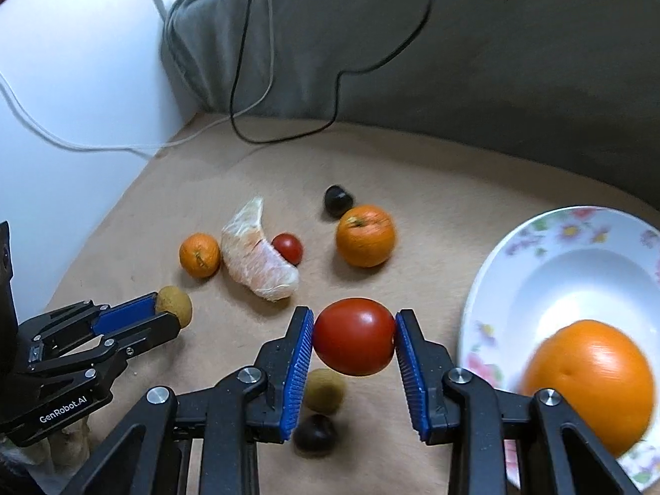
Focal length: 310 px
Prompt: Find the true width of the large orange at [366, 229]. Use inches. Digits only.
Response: 1.5

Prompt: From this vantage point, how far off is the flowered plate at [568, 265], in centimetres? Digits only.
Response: 16.0

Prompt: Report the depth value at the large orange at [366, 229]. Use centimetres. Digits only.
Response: 19.5

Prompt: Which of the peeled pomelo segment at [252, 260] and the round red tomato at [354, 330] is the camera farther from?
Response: peeled pomelo segment

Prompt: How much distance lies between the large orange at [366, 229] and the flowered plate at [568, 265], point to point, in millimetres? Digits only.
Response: 135

